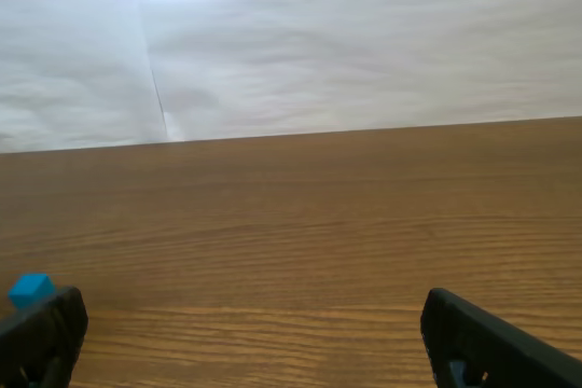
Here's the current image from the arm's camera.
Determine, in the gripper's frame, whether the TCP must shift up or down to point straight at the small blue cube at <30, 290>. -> down
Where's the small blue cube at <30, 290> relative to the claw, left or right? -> left
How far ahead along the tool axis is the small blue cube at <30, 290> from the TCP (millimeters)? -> 172
